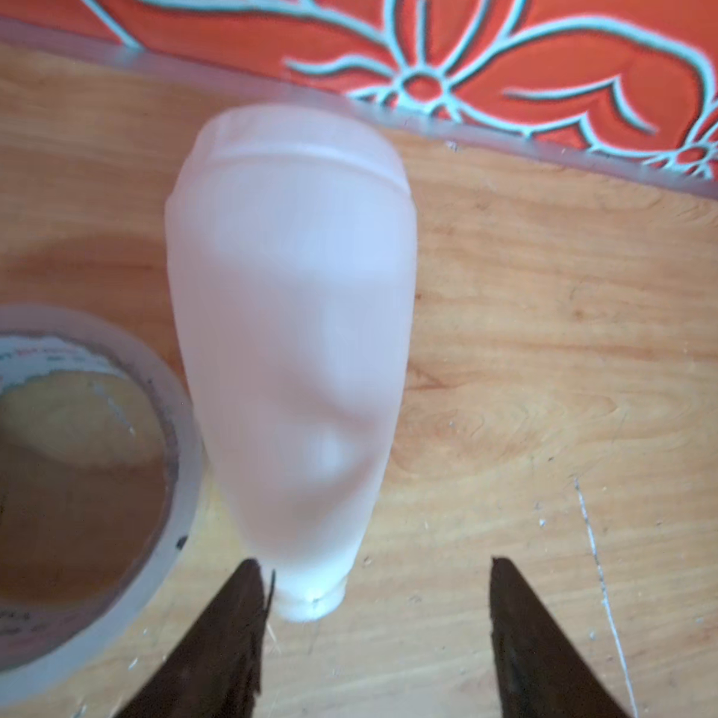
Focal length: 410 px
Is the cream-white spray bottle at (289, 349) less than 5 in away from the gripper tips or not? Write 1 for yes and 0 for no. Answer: 1
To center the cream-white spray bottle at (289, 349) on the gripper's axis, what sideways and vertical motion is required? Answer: left 1.0 in; up 1.5 in
